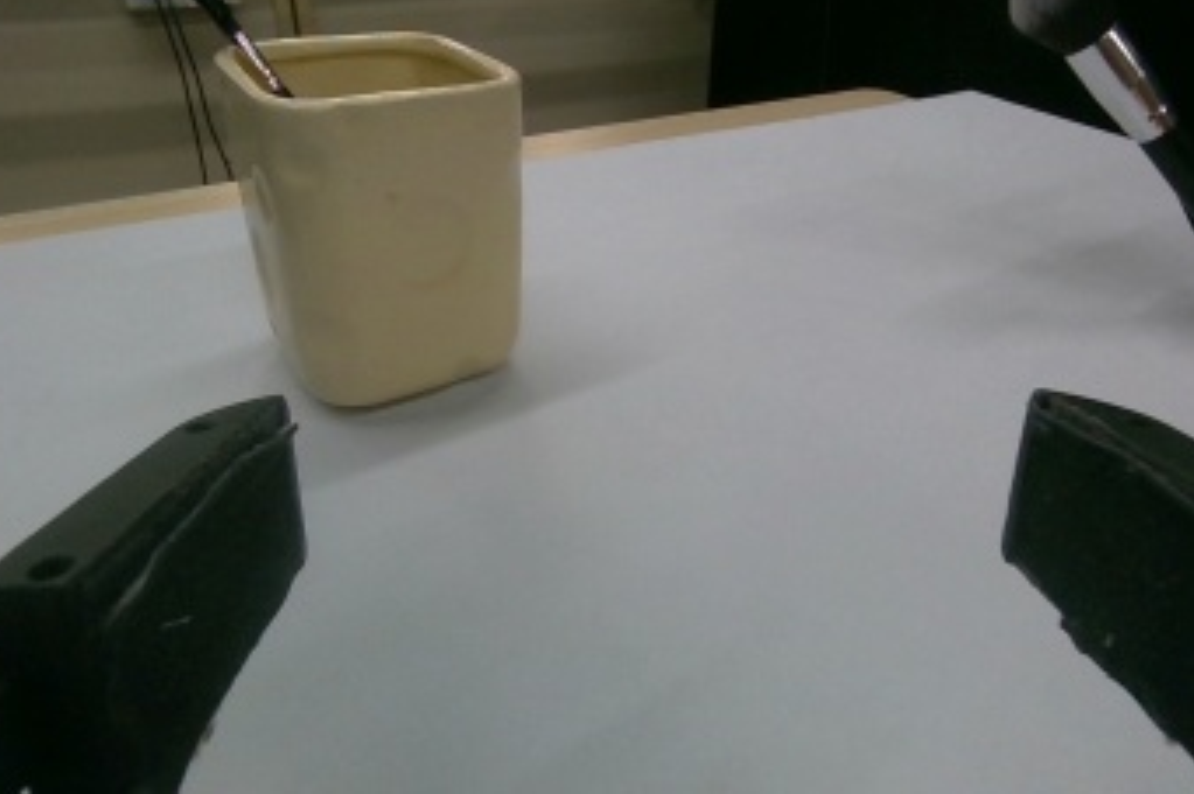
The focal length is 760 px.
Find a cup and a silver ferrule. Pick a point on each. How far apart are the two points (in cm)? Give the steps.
Cup: pixel (379, 155), depth ≈ 21.7 cm
Silver ferrule: pixel (1115, 78), depth ≈ 30.9 cm
Difference in the image plane ≈ 28.3 cm
Depth difference = 30.9 - 21.7 = 9.2 cm
Distance = √(difference in the image plane² + depth difference²) = √(28.3² + 9.2²) = 29.8 cm
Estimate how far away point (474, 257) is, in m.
0.254
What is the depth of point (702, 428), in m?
0.270
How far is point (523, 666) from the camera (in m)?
0.189
